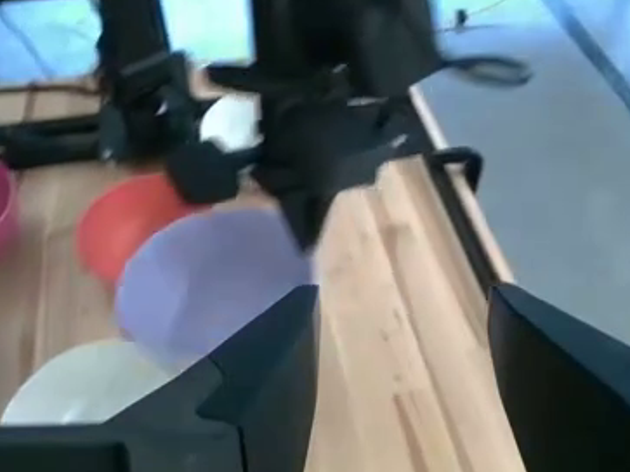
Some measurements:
Prompt: Is the spot at pixel <620, 120> further back in the scene than the spot at pixel <518, 354>? (yes/no)
Response: yes

Prompt: Which has the lower depth value, the spot at pixel <361, 16> or the spot at pixel <526, 158>?
Response: Between the spot at pixel <361, 16> and the spot at pixel <526, 158>, the one more in the foreground is the spot at pixel <361, 16>.

Prompt: The spot at pixel <235, 370> — depth? A rough figure will do.
Response: The distance between the lens and the spot at pixel <235, 370> is 7 centimeters.

Prompt: Does the spot at pixel <393, 377> sit beyond the 40 centimeters mark from the camera? (yes/no)
Response: yes

Prompt: Compute the depth of the spot at pixel <250, 219> in camera coordinates. A rough figure will do.
Response: The z-distance from the camera to the spot at pixel <250, 219> is 51 centimeters.

Prompt: Q: distance between the spot at pixel <526, 158> and the spot at pixel <361, 16>? A rough figure will do.
Response: The actual distance between the spot at pixel <526, 158> and the spot at pixel <361, 16> is close to 189 centimeters.

Prompt: How far does the spot at pixel <393, 377> sit from the spot at pixel <235, 370>? A rough figure will do.
Response: Straight-line distance, the spot at pixel <235, 370> to the spot at pixel <393, 377>: 56 centimeters.

Prompt: How far is it from the spot at pixel <518, 354> over to the spot at pixel <620, 120>? A rough figure will do.
Response: distance from the spot at pixel <518, 354> to the spot at pixel <620, 120> is roughly 243 centimeters

